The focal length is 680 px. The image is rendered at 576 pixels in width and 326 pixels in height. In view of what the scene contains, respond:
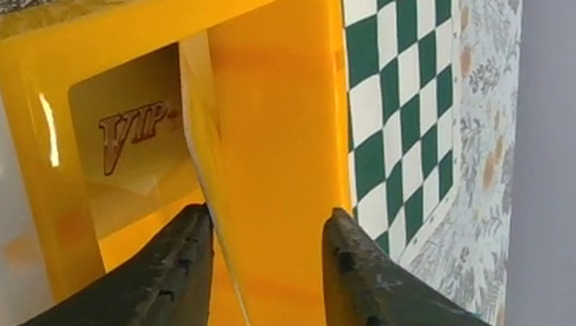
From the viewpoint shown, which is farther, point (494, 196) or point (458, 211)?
point (494, 196)

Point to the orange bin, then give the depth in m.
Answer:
(280, 63), 0.208 m

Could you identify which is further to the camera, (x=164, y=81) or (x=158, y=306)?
(x=164, y=81)

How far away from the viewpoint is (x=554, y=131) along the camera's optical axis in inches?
30.81

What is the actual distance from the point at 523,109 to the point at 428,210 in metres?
0.313

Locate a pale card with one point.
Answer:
[199, 128]

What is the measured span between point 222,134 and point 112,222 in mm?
56

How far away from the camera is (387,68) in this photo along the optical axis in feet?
1.417

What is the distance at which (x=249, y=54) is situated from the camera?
211 mm

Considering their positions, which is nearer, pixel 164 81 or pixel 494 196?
pixel 164 81

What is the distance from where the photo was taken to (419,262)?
21.62 inches

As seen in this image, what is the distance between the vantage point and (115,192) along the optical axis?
0.188 meters

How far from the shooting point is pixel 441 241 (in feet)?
1.947

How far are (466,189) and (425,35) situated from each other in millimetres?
204

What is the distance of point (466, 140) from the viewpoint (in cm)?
61.6

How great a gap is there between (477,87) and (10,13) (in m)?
0.509

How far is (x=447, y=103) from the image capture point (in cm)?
55.1

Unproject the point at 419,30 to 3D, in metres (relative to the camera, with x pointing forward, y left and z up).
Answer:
(0.476, -0.093, 0.094)

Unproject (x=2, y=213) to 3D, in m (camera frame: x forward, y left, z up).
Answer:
(0.110, 0.047, -0.008)
